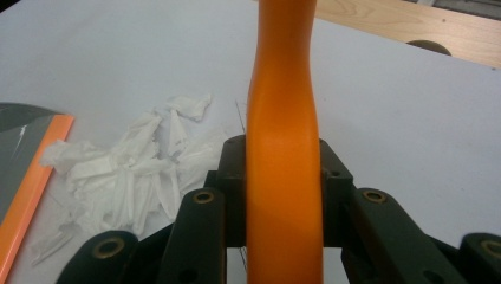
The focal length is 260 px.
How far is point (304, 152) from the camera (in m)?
0.080
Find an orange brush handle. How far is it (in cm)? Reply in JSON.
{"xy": [284, 193], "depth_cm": 7.5}
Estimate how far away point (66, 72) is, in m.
0.290
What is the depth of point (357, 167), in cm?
19.3
